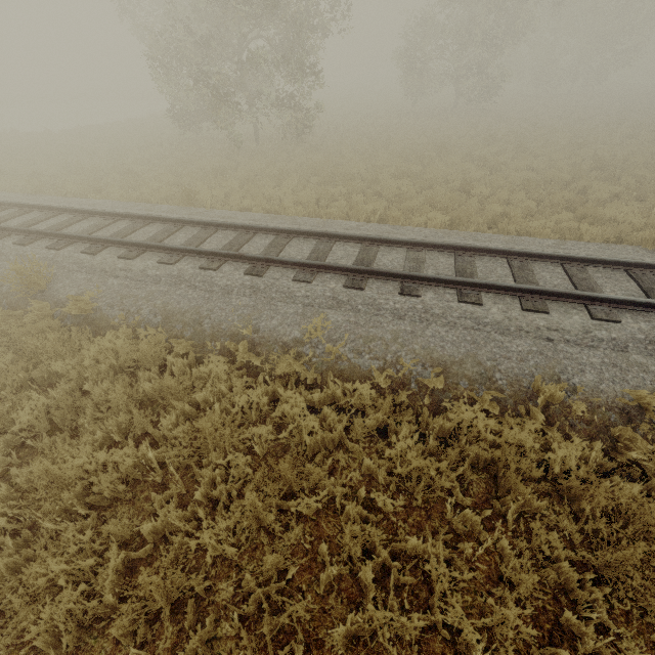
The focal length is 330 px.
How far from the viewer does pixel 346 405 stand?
5.01 metres

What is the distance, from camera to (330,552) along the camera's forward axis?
3617mm

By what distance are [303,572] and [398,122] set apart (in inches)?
1086

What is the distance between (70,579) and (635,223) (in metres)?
13.5

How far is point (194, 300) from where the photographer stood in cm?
651

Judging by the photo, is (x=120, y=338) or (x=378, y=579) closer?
(x=378, y=579)

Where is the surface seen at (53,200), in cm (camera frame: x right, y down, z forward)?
(-971, -452, 1162)

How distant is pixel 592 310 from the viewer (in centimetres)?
567

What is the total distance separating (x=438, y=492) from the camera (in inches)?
150

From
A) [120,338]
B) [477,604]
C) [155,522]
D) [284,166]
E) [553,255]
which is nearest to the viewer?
[477,604]

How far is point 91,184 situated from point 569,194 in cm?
1741

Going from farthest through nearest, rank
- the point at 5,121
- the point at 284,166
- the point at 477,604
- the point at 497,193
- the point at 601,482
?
1. the point at 5,121
2. the point at 284,166
3. the point at 497,193
4. the point at 601,482
5. the point at 477,604

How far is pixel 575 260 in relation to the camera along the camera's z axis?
22.7 ft

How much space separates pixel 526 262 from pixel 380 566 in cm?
647

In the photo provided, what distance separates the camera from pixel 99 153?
18109mm

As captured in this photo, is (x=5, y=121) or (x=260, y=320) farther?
(x=5, y=121)

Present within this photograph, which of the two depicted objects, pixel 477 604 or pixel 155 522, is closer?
pixel 477 604

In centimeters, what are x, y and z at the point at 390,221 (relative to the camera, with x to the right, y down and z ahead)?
(179, -301, 930)

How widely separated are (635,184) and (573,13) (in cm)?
3197

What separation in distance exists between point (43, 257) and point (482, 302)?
989 centimetres

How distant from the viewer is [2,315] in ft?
22.5

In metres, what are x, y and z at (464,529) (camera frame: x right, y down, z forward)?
(1.52, 2.24, 3.64)

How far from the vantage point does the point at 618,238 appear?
9.23 metres
